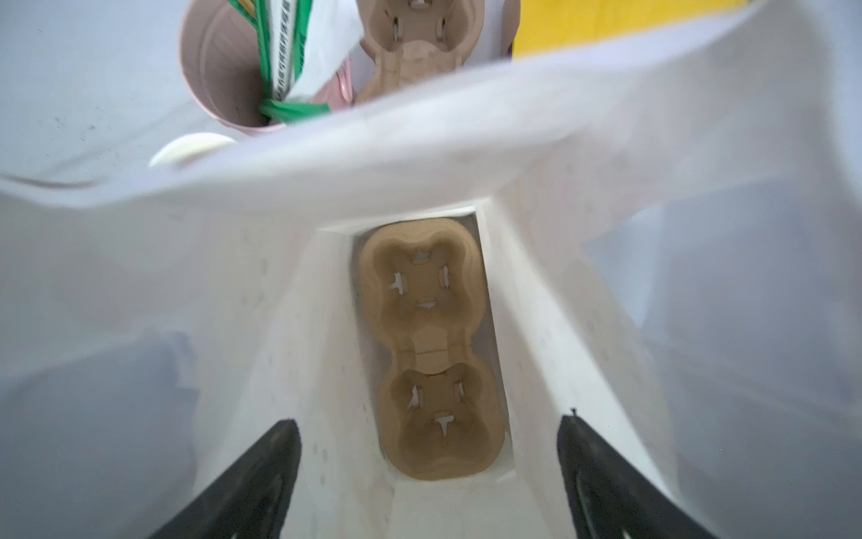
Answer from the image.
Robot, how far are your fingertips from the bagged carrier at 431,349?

17.2 cm.

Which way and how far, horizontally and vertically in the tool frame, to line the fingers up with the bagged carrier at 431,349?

0.8 cm right; 9.6 cm down.

